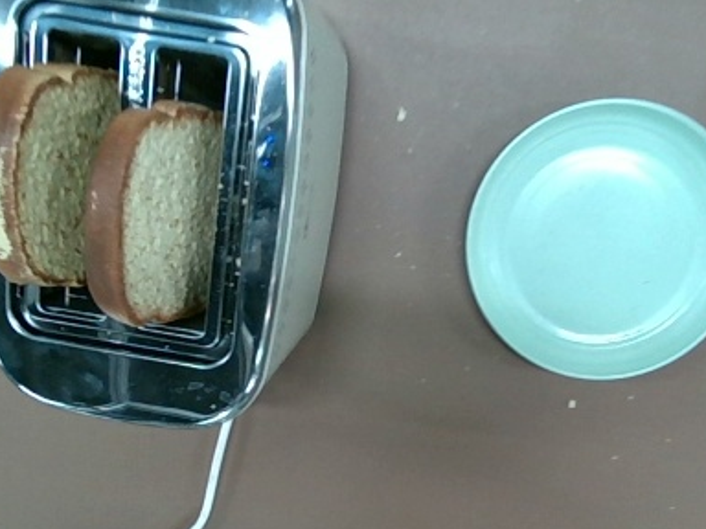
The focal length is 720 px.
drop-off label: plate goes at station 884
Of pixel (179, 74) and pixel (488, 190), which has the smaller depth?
pixel (179, 74)
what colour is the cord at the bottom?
white
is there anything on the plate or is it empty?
it's empty
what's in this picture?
a shiny toaster with bread slices sticking out of its slots sits on a brownish surface scattered with crumbs, with a pale green plate to the right.
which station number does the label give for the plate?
the label says station 884.
